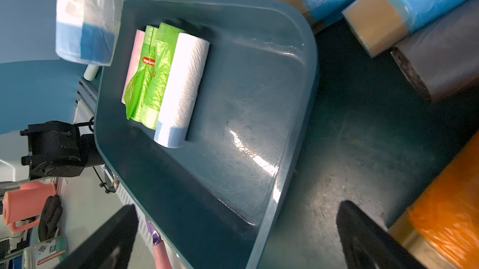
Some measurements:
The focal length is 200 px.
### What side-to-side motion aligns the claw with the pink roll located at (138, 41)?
left by 16.0 cm

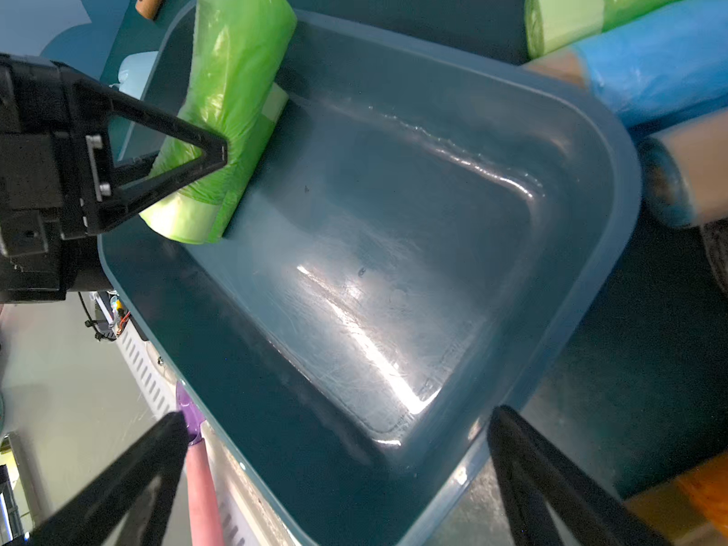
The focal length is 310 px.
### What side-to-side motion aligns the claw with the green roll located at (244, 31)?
left by 4.9 cm

